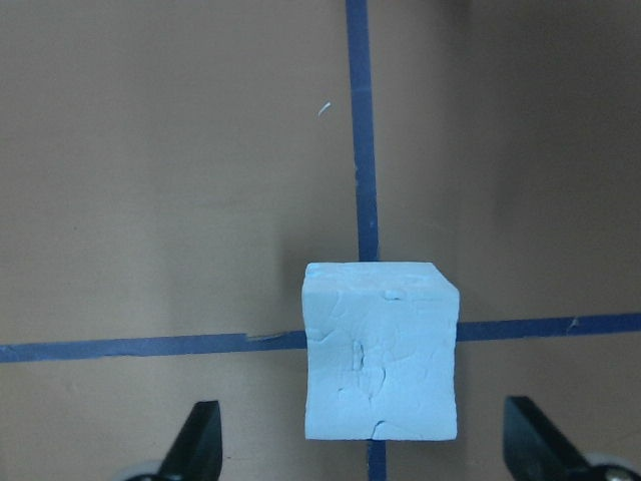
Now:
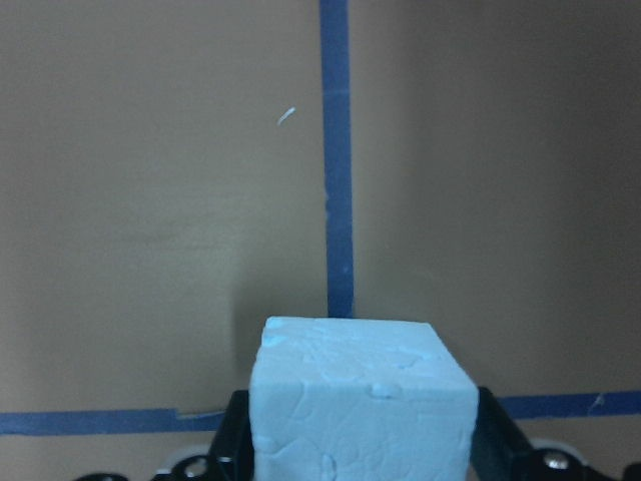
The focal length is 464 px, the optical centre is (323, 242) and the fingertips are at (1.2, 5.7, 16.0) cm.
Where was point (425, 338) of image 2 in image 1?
[425, 269]
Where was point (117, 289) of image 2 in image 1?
[200, 242]
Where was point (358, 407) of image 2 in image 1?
[376, 306]
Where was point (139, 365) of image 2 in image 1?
[217, 300]
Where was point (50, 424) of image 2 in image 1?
[151, 347]
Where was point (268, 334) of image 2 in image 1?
[310, 271]
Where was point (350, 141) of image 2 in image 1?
[373, 126]
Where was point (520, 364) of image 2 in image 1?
[509, 294]
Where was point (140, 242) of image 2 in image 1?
[217, 206]
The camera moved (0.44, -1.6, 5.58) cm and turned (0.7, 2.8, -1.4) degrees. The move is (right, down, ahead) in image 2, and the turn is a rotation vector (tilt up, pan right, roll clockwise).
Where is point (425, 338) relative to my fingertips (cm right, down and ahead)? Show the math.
Match in image 1: (425, 269)
Lens distortion: small
With the camera's turn undone = (425, 269) rotated by (-0.7, -2.8, 1.4) degrees = (401, 277)
Parallax in y = 277 − 338 = -61 px
Pixels from centre = 277 − 242 = 35 px
Depth = (focal length × move down − pixels from centre × move ahead) / parallax = (464 × (-1.6) − 35 × 5.58) / (-61) = (-742.4 − 195.3) / (-61) = -937.7 / (-61) = 15.4 cm
Right of the camera = (x − centre x) × depth / focal length = (425 − 323) × 15.4 / 464 = 3.4 cm
Down from the camera = (y − centre y) × depth / focal length = (338 − 242) × 15.4 / 464 = 3.2 cm
Offset = (right, down, depth) − fingertips = (3.4, 3.2, 15.4) − (1.2, 5.7, 16.0) = (2.2, -2.5, -0.6) cm
Between the fingers? no
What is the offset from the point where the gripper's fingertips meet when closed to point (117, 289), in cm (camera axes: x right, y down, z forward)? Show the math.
Match in image 1: (200, 242)
Lens distortion: small
With the camera's turn undone = (200, 242) rotated by (-0.7, -2.8, 1.4) degrees = (175, 244)
Parallax in x = 175 − 117 = 58 px
Pixels from centre = 175 − 323 = -148 px
Depth = (focal length × move right − pixels from centre × move ahead) / parallax = (464 × 0.44 − (-148) × 5.58) / 58 = (204.16 − (-825.84)) / 58 = 1030 / 58 = 17.8 cm
Right of the camera = (x − centre x) × depth / focal length = (117 − 323) × 17.8 / 464 = -7.9 cm
Down from the camera = (y − centre y) × depth / focal length = (289 − 242) × 17.8 / 464 = 1.8 cm
Offset = (right, down, depth) − fingertips = (-7.9, 1.8, 17.8) − (1.2, 5.7, 16.0) = (-9.1, -3.9, 1.8) cm
Between the fingers? no
